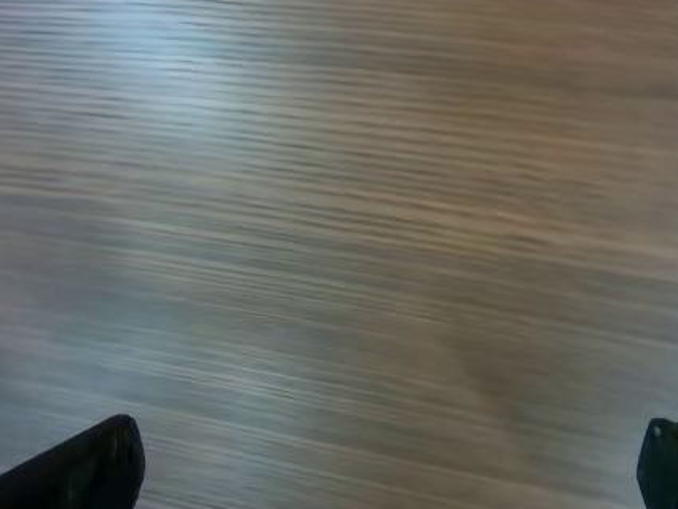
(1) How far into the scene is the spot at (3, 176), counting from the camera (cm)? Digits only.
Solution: 20.2
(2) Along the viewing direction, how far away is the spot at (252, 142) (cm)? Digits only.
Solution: 17.3
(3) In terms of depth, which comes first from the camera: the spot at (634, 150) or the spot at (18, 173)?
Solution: spot at (634, 150)
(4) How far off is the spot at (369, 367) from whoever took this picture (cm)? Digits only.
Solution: 18.3
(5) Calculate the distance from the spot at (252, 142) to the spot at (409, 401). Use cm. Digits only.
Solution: 10.4
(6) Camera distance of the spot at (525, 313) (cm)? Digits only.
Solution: 16.3
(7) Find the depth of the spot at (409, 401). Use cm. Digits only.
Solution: 18.3
